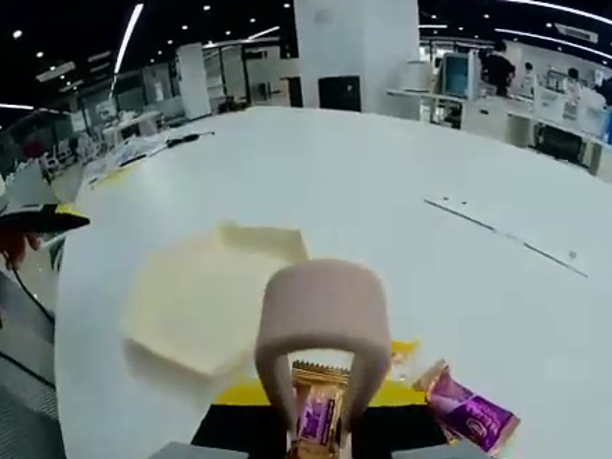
I want to know how far point x=492, y=70 is from the camera. No need to be exact. Spell it out.
=> ten feet
the depth at point x=175, y=64? No need to be exact. Spell it out.
=> eighteen feet
Report the point-to-point distance between point x=509, y=370 and point x=124, y=241. No need to be exact. Spell it out.
=> two feet
which one closer to camera, point x=509, y=370 or point x=348, y=8?
=> point x=509, y=370
